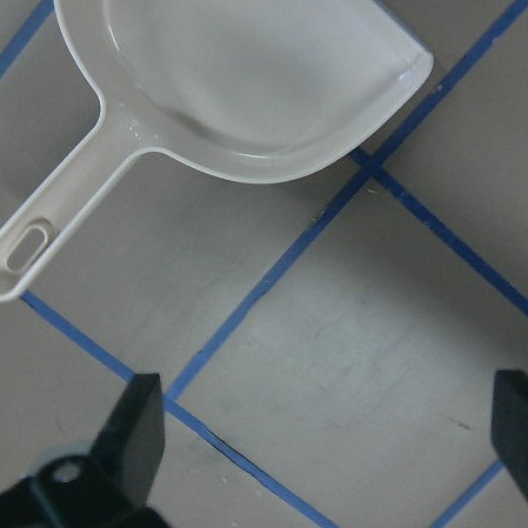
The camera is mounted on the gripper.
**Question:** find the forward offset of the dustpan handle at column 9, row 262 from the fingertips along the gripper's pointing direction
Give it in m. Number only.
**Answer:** 0.16

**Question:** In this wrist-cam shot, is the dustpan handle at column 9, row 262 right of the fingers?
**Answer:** no

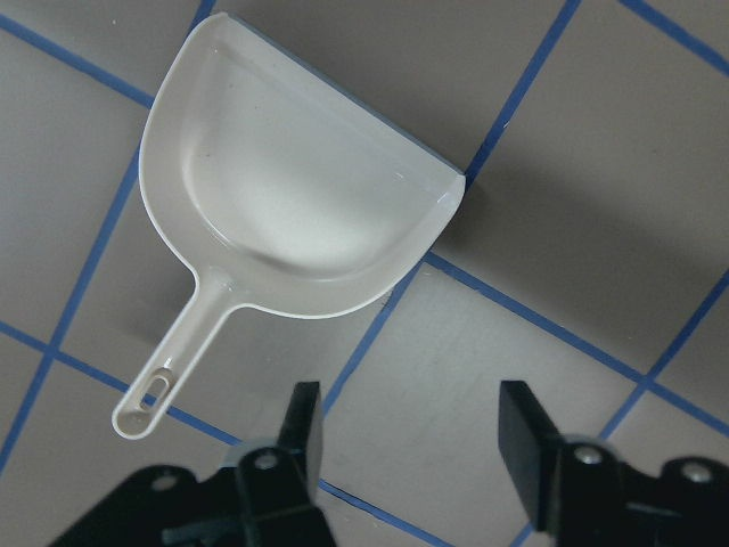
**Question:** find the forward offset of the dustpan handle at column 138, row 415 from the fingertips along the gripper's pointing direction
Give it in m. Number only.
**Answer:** 0.20

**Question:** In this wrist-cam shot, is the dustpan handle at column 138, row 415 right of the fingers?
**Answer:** no

